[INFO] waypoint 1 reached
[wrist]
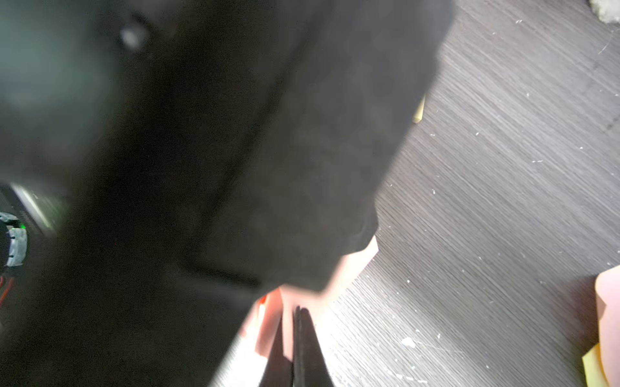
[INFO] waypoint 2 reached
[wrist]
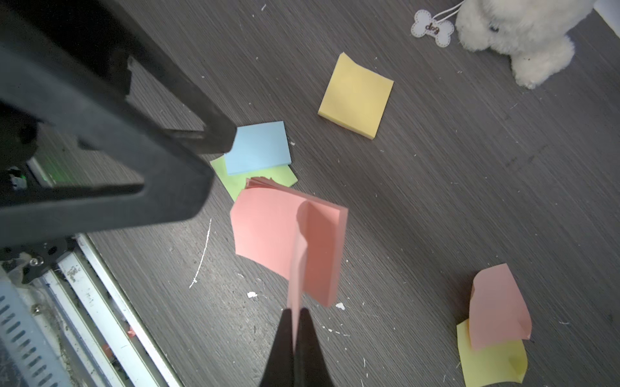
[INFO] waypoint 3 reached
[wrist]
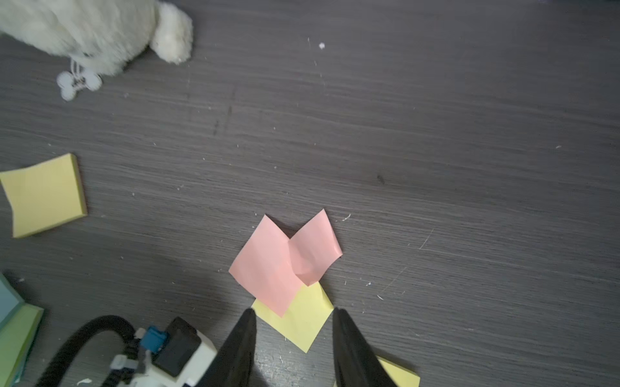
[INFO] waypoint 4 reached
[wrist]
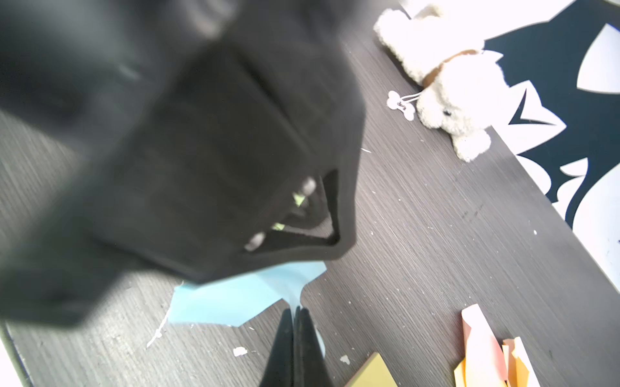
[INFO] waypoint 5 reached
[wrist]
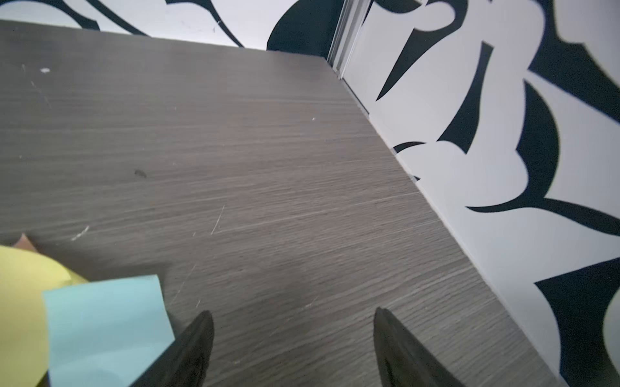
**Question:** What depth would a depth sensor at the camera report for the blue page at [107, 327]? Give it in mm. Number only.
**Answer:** 132

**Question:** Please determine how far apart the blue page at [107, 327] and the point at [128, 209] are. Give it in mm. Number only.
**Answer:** 85

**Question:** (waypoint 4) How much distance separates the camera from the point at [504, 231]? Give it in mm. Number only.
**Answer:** 355

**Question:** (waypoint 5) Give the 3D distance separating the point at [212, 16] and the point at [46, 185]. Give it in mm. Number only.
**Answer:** 341

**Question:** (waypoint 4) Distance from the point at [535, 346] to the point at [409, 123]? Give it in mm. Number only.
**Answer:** 344

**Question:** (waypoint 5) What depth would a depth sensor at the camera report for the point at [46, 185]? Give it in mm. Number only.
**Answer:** 177

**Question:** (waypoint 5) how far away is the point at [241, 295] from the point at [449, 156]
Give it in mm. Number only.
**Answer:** 333

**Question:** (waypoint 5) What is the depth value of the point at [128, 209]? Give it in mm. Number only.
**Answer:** 181

